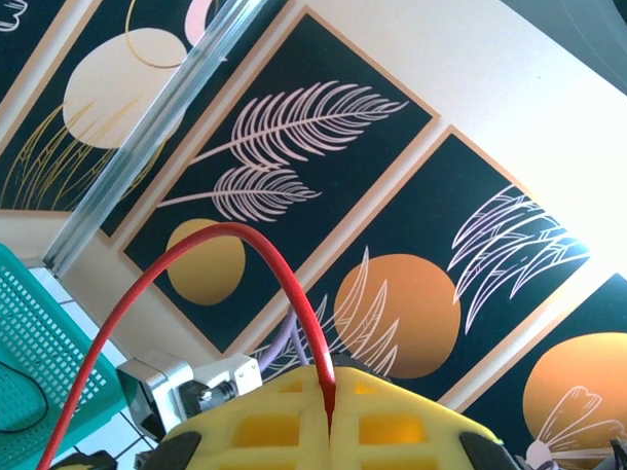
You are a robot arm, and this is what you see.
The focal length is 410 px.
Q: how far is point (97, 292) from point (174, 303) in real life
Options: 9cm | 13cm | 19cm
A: 19cm
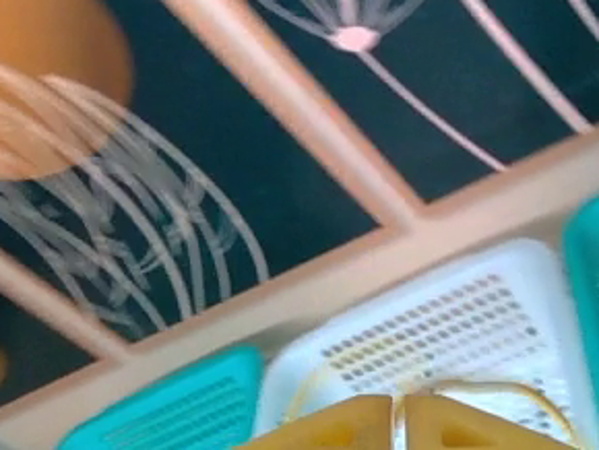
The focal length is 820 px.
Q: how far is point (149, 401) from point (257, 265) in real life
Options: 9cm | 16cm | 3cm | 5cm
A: 16cm
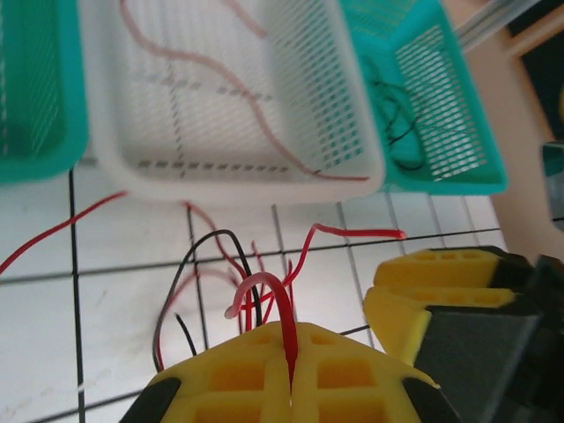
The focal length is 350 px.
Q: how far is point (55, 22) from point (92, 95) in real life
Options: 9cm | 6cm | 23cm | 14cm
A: 6cm
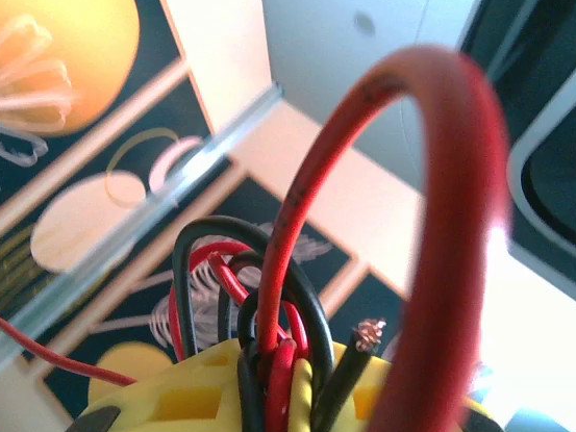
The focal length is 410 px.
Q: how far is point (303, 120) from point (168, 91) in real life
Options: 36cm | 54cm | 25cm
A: 36cm
